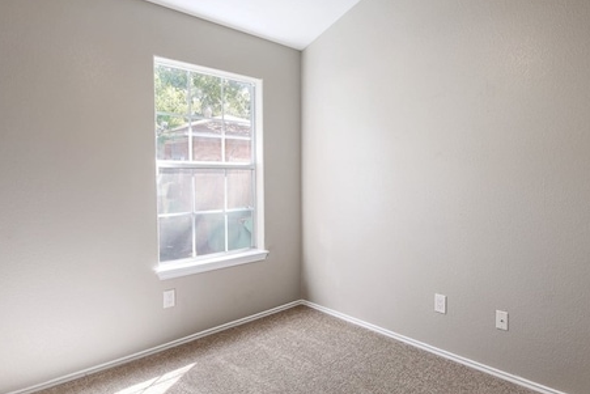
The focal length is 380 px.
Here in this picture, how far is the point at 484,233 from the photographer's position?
2.24 m

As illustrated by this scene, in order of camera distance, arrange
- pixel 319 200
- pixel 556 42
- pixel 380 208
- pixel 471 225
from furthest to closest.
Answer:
pixel 319 200 → pixel 380 208 → pixel 471 225 → pixel 556 42

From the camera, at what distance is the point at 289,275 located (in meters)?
3.47

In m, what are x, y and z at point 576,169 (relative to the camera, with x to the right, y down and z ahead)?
(1.47, -0.14, 1.87)

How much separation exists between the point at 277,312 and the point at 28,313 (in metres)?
1.79

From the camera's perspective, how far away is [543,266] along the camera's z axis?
2.01 m

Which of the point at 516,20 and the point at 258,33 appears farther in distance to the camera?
the point at 258,33

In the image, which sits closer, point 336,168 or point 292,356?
point 292,356

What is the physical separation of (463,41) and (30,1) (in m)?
2.48

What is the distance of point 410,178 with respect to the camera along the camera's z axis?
2602mm

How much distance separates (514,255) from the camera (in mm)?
2121

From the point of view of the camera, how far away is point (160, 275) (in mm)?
2658

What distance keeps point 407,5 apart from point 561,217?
1690mm

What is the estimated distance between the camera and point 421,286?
2.59 metres

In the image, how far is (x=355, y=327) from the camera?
299cm

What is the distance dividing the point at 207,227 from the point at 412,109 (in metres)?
1.77

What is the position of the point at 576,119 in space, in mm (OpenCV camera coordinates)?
(1459, -400, 1857)

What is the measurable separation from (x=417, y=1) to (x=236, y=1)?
1242mm

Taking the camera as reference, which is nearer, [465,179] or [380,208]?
[465,179]

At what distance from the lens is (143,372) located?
2.41 m

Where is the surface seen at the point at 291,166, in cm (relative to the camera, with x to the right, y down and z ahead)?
(-3, -27, 341)

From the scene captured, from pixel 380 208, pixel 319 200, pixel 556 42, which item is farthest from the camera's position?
pixel 319 200

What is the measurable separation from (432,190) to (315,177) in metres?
1.13
